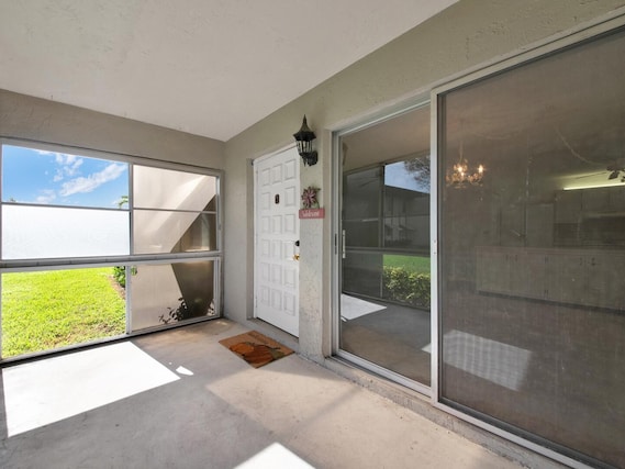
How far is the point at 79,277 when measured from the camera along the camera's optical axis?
4150mm

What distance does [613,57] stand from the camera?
4.39 ft

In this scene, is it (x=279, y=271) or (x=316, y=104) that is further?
(x=279, y=271)

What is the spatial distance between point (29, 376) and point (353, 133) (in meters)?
3.77

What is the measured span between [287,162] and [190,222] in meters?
1.75

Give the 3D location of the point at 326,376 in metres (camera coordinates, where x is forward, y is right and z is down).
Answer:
(2.43, 0.12, 1.31)

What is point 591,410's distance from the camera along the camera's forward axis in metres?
1.40

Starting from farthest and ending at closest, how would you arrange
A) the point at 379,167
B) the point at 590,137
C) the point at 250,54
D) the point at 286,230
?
the point at 286,230 > the point at 379,167 > the point at 250,54 > the point at 590,137

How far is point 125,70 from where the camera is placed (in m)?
2.25

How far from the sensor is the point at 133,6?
163 centimetres

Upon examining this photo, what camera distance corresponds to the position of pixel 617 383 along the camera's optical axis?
1.34 meters

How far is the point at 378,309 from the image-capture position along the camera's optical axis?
3.10 metres

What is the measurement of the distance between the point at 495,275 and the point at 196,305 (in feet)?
12.1

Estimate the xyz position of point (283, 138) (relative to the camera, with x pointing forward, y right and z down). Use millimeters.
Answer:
(3020, -343, -1113)

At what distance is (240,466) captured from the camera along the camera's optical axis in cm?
146

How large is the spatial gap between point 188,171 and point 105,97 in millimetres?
1248

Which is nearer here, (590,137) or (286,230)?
(590,137)

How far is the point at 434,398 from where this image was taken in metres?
1.90

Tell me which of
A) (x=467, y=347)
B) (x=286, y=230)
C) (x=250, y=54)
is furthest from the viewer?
(x=286, y=230)

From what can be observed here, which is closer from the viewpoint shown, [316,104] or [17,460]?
[17,460]

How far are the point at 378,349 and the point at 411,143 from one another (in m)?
1.97

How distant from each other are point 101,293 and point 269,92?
3920 mm

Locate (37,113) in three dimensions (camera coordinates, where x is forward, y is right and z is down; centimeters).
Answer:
(257, -287, -126)
